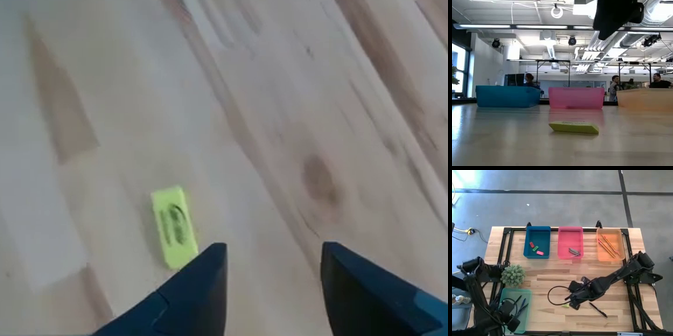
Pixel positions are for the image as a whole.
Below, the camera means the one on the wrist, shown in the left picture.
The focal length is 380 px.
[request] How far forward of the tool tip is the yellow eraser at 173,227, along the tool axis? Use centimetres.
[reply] 12.1 cm.
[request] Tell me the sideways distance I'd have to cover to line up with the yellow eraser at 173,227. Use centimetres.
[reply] Left 5.5 cm.
